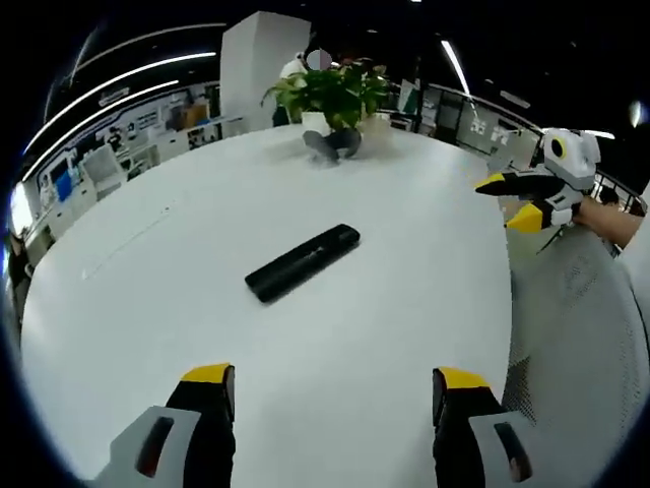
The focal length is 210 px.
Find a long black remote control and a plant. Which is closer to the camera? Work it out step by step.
Long black remote control: pixel (303, 261), depth ~ 23.5 cm
Plant: pixel (348, 94), depth ~ 45.0 cm
Comparison: 23.5 < 45.0
Answer: long black remote control
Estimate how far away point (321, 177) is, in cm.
44.2
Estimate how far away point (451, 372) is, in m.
0.084
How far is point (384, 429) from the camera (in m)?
0.127
